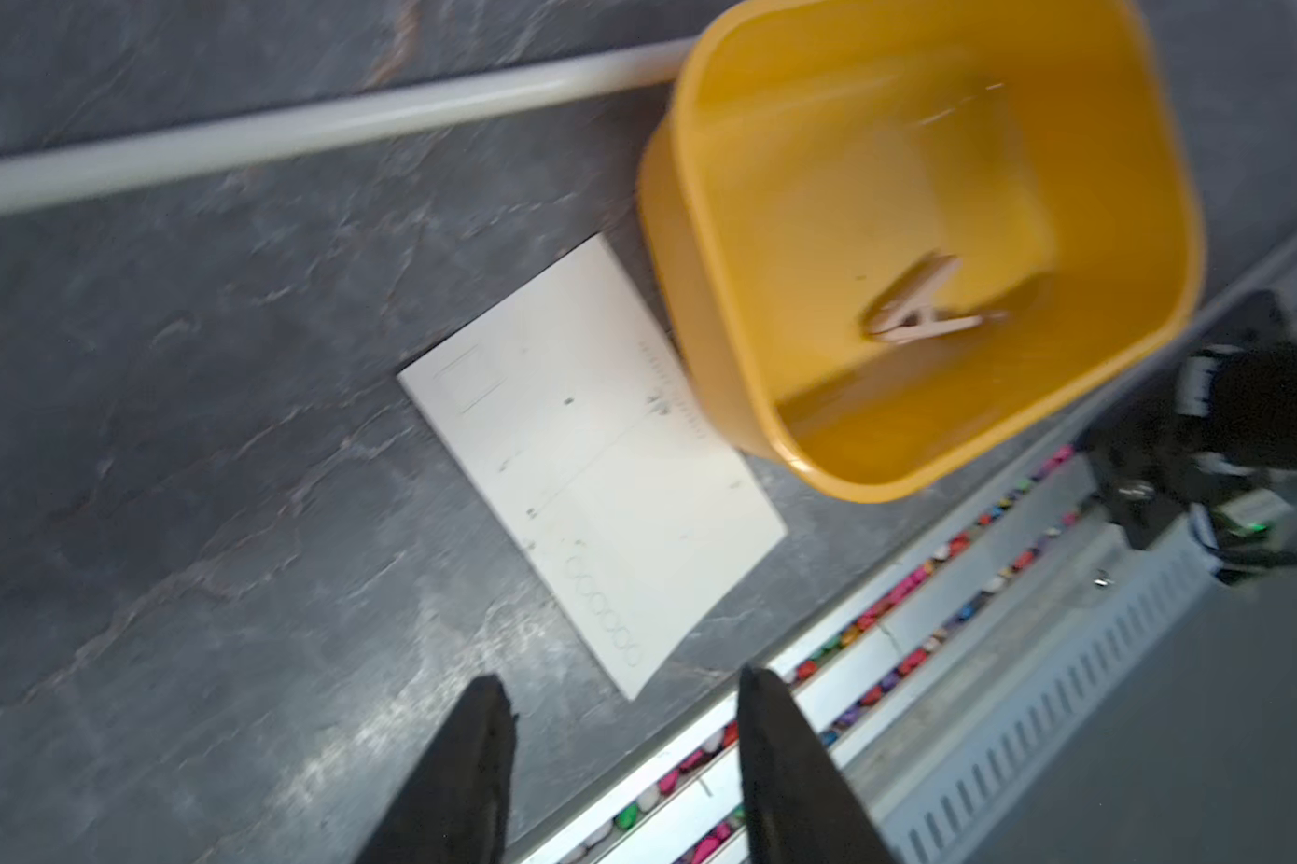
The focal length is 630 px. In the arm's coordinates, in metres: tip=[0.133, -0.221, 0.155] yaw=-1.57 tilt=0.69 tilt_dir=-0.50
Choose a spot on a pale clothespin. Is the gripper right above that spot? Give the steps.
Pale clothespin: pixel (906, 317)
Where the gripper would land: (470, 552)
Error right in the picture: about 0.194 m
Error up in the picture: about 0.089 m
Picture right, in the arm's axes = (cos(yaw), sin(yaw)) = (cos(-1.57), sin(-1.57)) = (0.001, -1.000)
Picture up, in the arm's axes = (-sin(yaw), cos(yaw)) = (1.000, 0.001)
Move = error right * picture right + error up * picture up = 0.194 * (0.001, -1.000) + 0.089 * (1.000, 0.001) = (0.089, -0.194) m
New position = tip + move = (0.133, -0.221) + (0.089, -0.194) = (0.222, -0.415) m
Length of the move = sqrt(0.089^2 + (-0.194)^2) = 0.213 m
Lined up (within 0.02 m)? 0.213 >= 0.02, so no
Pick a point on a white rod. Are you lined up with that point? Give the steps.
White rod: pixel (66, 169)
Where the gripper would land: (470, 552)
Error right in the picture: about -0.125 m
Error up in the picture: about 0.116 m
Picture right, in the arm's axes = (cos(yaw), sin(yaw)) = (cos(-1.57), sin(-1.57)) = (0.001, -1.000)
Picture up, in the arm's axes = (-sin(yaw), cos(yaw)) = (1.000, 0.001)
Move = error right * picture right + error up * picture up = -0.125 * (0.001, -1.000) + 0.116 * (1.000, 0.001) = (0.116, 0.125) m
New position = tip + move = (0.133, -0.221) + (0.116, 0.125) = (0.249, -0.096) m
Length of the move = sqrt(0.116^2 + 0.125^2) = 0.171 m
Lined up (within 0.02 m)? 0.171 >= 0.02, so no
